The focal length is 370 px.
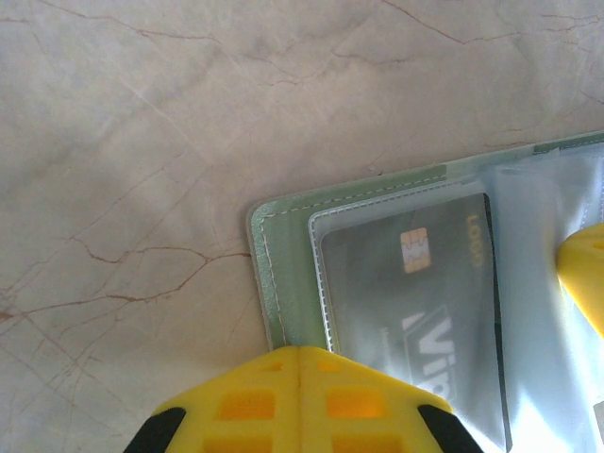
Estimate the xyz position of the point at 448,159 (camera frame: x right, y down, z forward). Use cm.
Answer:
(4.6, -2.1, 11.1)

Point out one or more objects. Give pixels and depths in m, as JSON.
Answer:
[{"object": "card holder", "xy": [283, 283], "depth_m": 0.091}]

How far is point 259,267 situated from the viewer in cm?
9.0

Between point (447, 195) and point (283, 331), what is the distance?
6.0cm

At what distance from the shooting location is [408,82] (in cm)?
10.4

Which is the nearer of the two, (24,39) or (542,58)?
(24,39)

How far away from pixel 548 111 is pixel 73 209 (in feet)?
0.484

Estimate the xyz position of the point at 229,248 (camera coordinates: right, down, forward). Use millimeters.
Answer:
(-16, 5, 88)

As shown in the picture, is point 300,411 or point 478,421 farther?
point 478,421

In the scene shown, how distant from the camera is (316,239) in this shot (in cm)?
9.3

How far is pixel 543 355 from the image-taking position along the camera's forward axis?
12.2 cm

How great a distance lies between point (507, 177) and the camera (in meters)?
0.114

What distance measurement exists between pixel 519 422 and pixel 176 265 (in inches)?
4.84

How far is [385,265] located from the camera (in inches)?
3.94

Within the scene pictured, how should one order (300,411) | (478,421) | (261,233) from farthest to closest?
(478,421) → (261,233) → (300,411)

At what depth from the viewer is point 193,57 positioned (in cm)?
8.1

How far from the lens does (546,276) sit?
0.121 meters

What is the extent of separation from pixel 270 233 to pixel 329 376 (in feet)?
0.114
